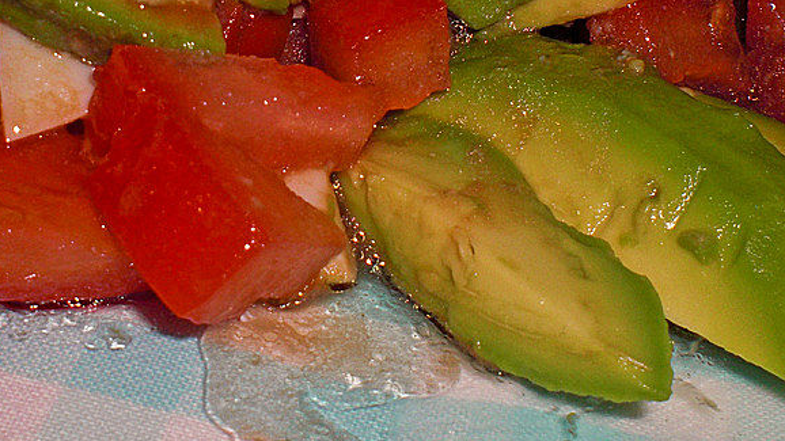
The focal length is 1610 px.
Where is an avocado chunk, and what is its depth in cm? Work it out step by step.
Position in the image: (505, 266)
Endpoints: (364, 149), (666, 396)
Size in the image = √((666 − 364)² + (396 − 149)²) = 390 px
Real size ≈ 4.7 cm
Depth = focal length × real size / size in the image = 1610 × 4.7 / 390 = 19.4 cm
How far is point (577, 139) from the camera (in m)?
0.208
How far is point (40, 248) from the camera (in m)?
0.193
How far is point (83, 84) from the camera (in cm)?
20.5
